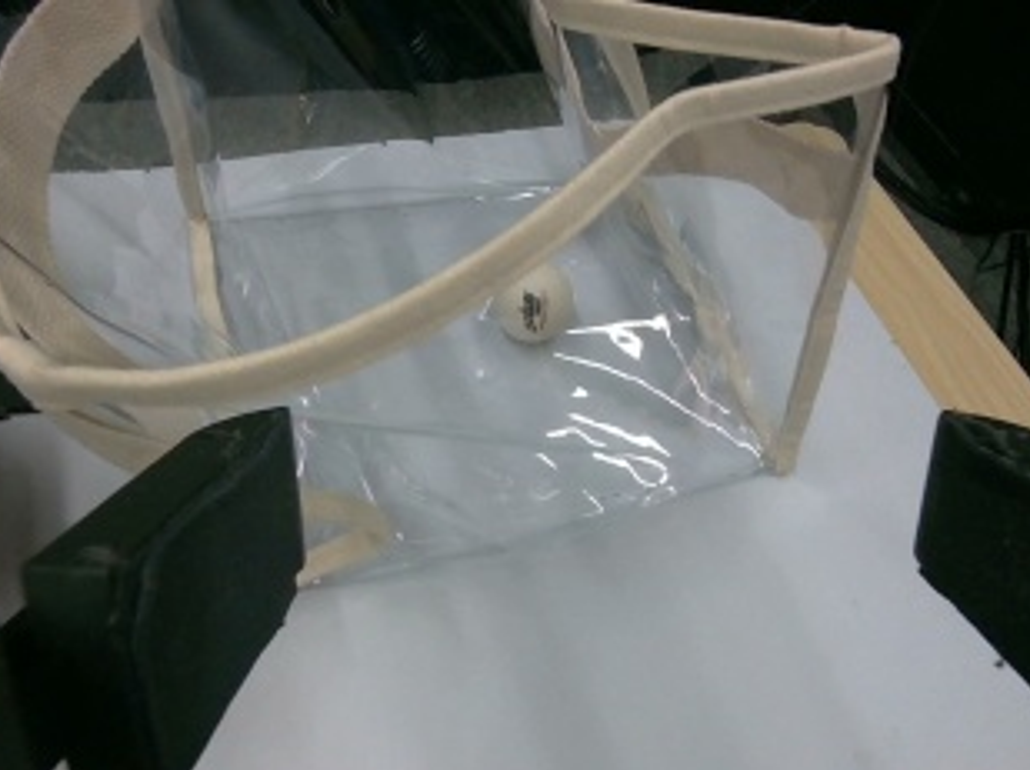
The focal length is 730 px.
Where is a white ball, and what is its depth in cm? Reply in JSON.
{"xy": [531, 308], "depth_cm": 34.3}
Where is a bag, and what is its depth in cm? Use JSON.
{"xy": [341, 225], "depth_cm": 38.6}
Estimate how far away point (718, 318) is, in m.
0.40
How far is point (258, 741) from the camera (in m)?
0.26
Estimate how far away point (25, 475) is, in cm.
29.1
